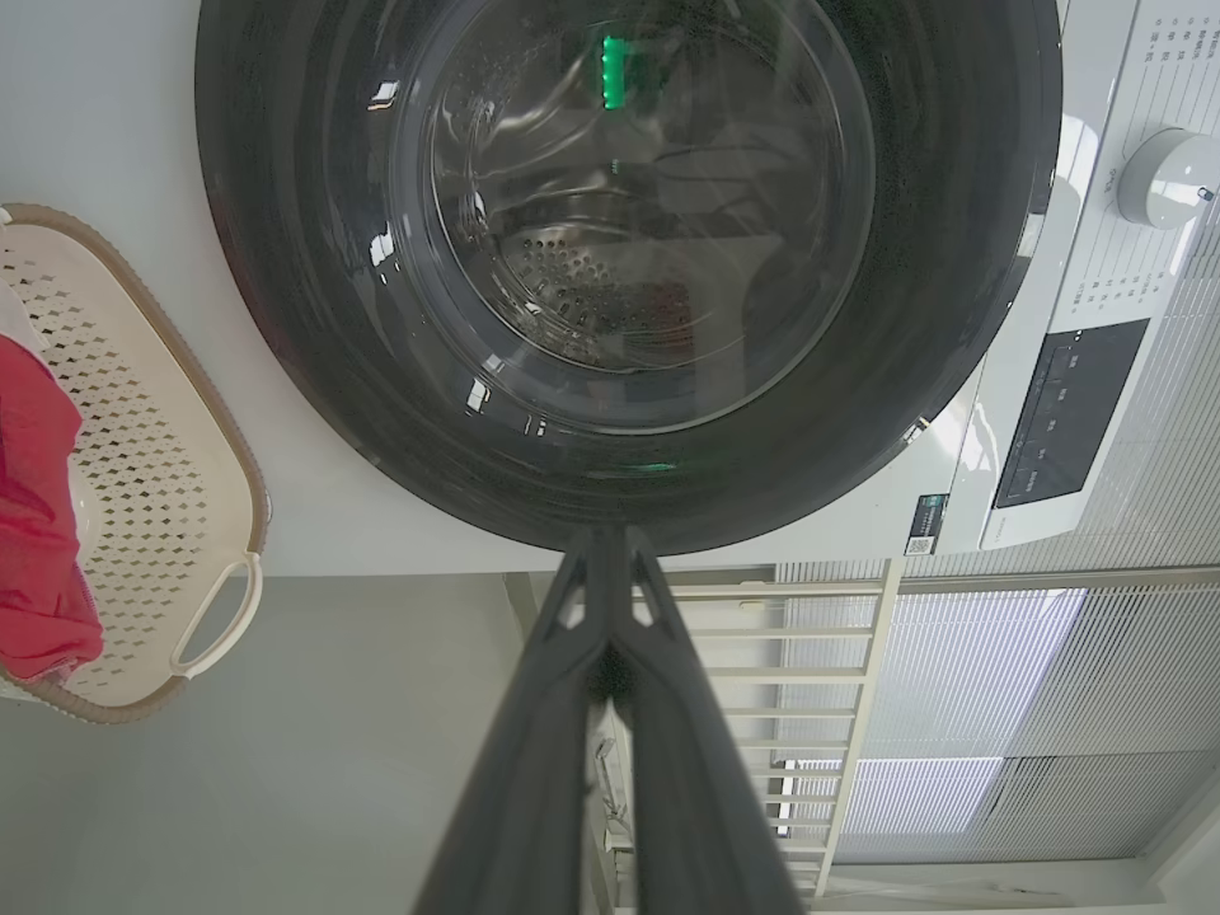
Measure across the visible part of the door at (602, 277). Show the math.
True span ~ 47.6 cm
Opposite edges: (235, 277), (1016, 277)
Span in pixels = 1016 - 235 = 781 px
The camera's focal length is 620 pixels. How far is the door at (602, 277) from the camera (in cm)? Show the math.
Depth = focal length * true span / span in pixels = 620 * 47.6 / 781 = 37.8 cm
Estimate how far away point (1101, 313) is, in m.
0.40
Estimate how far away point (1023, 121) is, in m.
0.32
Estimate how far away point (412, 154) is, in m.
0.40
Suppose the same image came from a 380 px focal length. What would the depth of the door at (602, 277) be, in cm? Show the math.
Depth = focal length * true span / span in pixels = 380 * 47.6 / 781 = 23.2 cm
